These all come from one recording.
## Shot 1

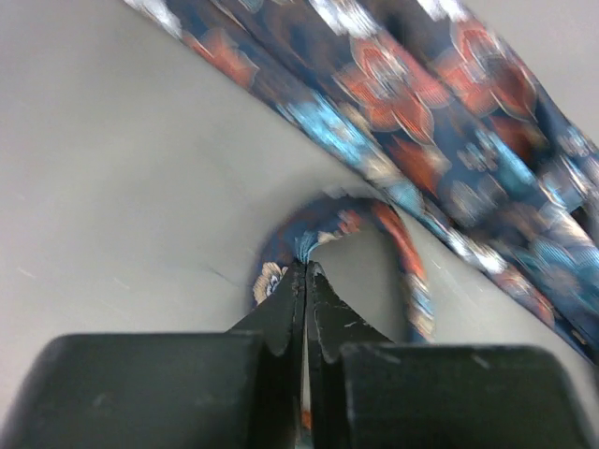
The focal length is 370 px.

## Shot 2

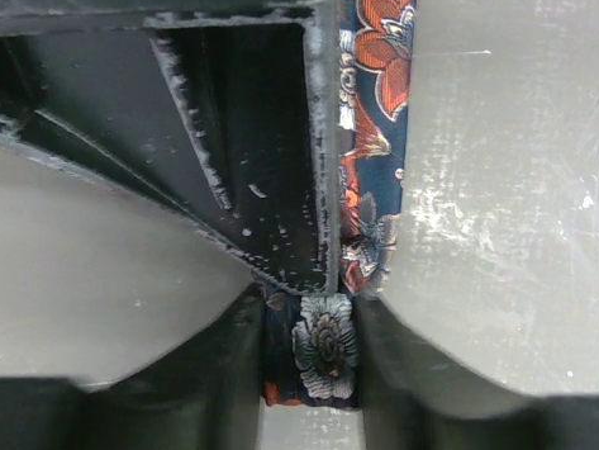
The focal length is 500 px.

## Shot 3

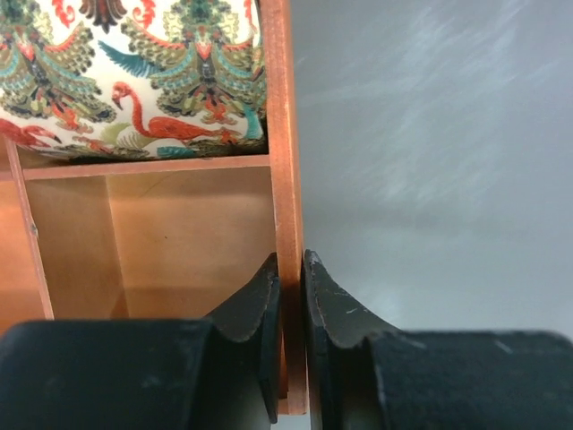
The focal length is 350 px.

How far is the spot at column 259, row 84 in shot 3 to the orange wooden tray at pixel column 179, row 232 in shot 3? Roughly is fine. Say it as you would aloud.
Nine centimetres.
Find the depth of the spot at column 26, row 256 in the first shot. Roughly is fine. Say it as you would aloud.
Eighteen centimetres.
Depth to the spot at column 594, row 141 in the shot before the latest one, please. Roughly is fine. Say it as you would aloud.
Fourteen centimetres.
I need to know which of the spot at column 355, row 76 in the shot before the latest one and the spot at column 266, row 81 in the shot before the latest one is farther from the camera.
The spot at column 355, row 76 in the shot before the latest one.
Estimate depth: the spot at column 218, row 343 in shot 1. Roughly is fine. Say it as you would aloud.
Three centimetres.
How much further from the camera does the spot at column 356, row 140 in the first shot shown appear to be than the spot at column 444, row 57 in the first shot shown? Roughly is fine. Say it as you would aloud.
Three centimetres.
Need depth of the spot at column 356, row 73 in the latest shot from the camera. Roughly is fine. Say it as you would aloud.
Fourteen centimetres.
